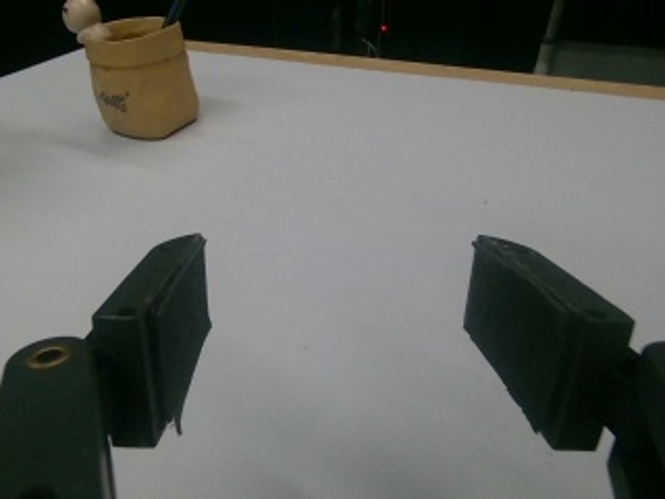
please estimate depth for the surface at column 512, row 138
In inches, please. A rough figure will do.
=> approximately 13 in
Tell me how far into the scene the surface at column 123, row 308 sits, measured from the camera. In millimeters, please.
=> approximately 67 mm
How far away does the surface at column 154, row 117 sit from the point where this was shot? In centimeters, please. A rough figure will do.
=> approximately 34 cm
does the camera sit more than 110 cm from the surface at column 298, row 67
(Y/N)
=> N
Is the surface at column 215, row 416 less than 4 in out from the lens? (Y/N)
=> N
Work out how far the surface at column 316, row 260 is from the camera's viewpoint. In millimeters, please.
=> approximately 228 mm
